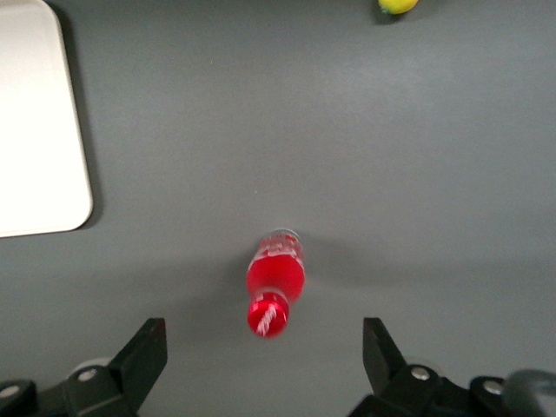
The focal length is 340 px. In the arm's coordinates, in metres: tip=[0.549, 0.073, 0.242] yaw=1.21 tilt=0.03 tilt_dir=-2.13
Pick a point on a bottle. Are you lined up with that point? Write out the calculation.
Bottle: at (275, 280)
Where the gripper would land: (277, 245)
Gap right in the picture ≈ 0.001 m
Gap up in the picture ≈ -0.016 m
Picture right, in the arm's axes = (cos(yaw), sin(yaw)) = (cos(1.21), sin(1.21)) = (0.353, 0.936)
Picture up, in the arm's axes = (-sin(yaw), cos(yaw)) = (-0.936, 0.353)
Move = gap right · picture right + gap up · picture up = 0.001 · (0.353, 0.936) + (-0.016) · (-0.936, 0.353) = (0.015, -0.005) m
Goal = tip + move = (0.549, 0.073) + (0.015, -0.005) = (0.564, 0.068) m
Length of the move = √(0.015² + (-0.005)²) = 0.016 m
Lined up (within 0.02 m)? 0.016 < 0.02, so yes
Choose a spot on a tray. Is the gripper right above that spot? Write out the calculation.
Tray: at (40, 131)
Where the gripper would land: (277, 245)
Gap right in the picture ≈ -0.281 m
Gap up in the picture ≈ 0.121 m
Picture right, in the arm's axes = (cos(yaw), sin(yaw)) = (cos(1.21), sin(1.21)) = (0.353, 0.936)
Picture up, in the arm's axes = (-sin(yaw), cos(yaw)) = (-0.936, 0.353)
Move = gap right · picture right + gap up · picture up = -0.281 · (0.353, 0.936) + 0.121 · (-0.936, 0.353) = (-0.212, -0.220) m
Goal = tip + move = (0.549, 0.073) + (-0.212, -0.220) = (0.337, -0.147) m
Length of the move = √((-0.212)² + (-0.220)²) = 0.306 m
Lined up (within 0.02 m)? 0.306 ≥ 0.02, so no
